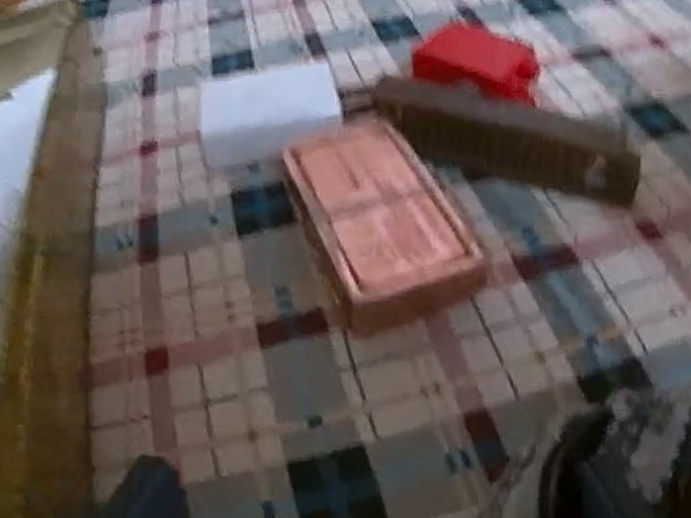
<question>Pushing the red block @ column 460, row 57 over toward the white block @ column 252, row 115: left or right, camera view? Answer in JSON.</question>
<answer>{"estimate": "left"}</answer>
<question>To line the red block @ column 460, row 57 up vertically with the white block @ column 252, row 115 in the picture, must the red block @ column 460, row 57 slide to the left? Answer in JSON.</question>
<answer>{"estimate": "yes"}</answer>
